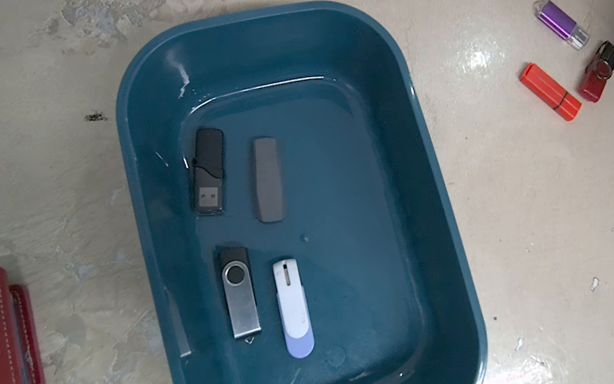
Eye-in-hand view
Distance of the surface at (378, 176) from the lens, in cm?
29.0 centimetres
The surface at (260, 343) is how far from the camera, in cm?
26.6 centimetres
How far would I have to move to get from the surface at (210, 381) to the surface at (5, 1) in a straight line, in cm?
27.2 centimetres
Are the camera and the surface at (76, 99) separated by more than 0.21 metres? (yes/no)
Yes
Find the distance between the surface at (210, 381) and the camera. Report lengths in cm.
23.3 centimetres
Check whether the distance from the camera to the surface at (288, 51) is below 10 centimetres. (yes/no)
No
